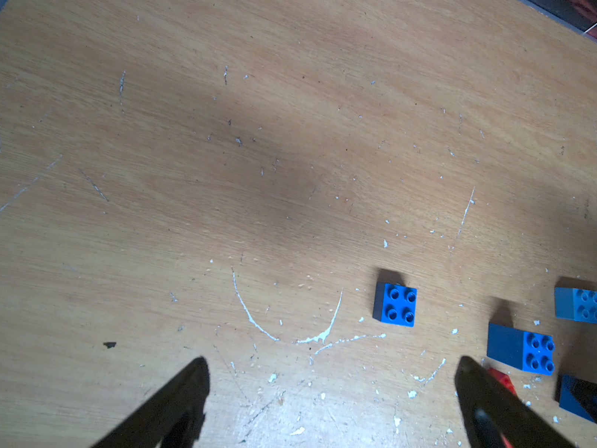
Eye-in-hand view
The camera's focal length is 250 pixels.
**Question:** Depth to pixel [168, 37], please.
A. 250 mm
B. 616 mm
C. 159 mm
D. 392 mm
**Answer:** A. 250 mm

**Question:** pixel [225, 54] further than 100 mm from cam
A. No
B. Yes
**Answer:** B. Yes

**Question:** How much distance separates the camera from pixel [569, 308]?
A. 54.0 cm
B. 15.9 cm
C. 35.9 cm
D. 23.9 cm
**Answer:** D. 23.9 cm

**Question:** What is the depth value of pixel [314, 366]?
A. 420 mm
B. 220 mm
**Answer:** B. 220 mm

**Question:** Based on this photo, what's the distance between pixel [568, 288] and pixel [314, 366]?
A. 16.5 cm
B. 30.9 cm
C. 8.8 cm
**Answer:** B. 30.9 cm

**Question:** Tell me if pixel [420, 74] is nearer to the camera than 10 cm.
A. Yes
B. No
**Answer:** B. No

